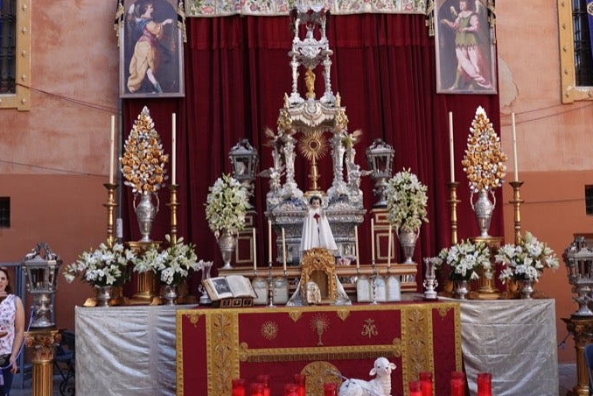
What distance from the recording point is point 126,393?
7.31 meters

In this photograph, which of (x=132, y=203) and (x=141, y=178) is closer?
(x=141, y=178)

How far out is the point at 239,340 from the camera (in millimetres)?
6720

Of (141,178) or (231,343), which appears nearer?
(231,343)

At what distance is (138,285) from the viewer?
781 centimetres

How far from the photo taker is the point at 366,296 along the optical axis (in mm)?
7354

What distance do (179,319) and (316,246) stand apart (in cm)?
155

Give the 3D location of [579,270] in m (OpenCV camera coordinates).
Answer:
(3.05, 0.78, 7.74)

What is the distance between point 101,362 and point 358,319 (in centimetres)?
265

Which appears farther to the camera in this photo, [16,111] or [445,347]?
[16,111]

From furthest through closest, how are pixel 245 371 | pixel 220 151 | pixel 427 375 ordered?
pixel 220 151, pixel 245 371, pixel 427 375

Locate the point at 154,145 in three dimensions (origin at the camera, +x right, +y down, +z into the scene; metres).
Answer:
(-1.64, -0.60, 8.57)

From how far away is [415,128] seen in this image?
10.2 metres

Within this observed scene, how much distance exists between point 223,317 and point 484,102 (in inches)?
218

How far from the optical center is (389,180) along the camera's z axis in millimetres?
8147

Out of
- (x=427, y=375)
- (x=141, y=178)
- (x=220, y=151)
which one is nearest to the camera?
(x=427, y=375)

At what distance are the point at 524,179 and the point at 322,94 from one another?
3187 mm

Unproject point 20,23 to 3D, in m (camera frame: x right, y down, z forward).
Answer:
(-3.97, -2.51, 10.77)

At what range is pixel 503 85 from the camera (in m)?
10.6

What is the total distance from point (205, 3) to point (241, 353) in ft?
18.3

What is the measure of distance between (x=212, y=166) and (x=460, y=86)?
3631 mm

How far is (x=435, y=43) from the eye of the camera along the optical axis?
10352 millimetres

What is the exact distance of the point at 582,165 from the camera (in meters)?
10.5
